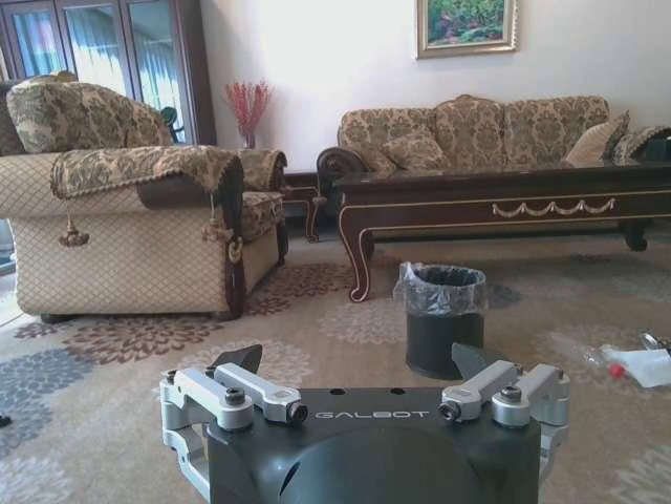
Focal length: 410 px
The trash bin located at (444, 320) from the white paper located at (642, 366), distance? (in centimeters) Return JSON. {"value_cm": 48}
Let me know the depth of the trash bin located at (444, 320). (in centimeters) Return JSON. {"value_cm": 107}
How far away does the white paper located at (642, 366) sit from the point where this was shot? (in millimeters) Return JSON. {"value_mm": 1002}
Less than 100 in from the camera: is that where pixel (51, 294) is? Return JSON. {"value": true}
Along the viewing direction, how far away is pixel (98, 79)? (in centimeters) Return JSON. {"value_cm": 330}
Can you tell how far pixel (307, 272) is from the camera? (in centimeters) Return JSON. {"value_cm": 225}
